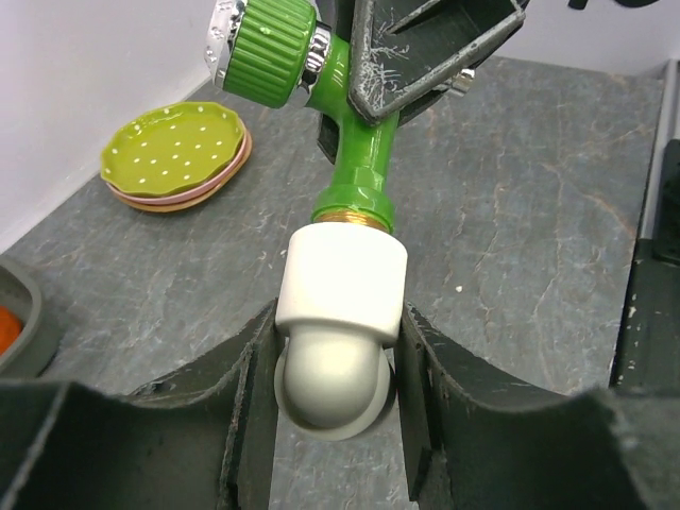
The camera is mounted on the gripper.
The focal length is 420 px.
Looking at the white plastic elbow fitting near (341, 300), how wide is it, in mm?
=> I'd put it at 34 mm.
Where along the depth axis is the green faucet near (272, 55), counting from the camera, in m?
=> 0.133 m from the camera.
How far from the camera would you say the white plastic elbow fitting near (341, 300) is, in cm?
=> Looks like 11.2 cm.
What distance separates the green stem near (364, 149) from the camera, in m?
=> Approximately 0.145 m.
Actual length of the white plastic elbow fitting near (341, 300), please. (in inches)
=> 2.4 in, roughly.
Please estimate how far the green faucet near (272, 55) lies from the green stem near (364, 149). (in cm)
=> ~4.2 cm
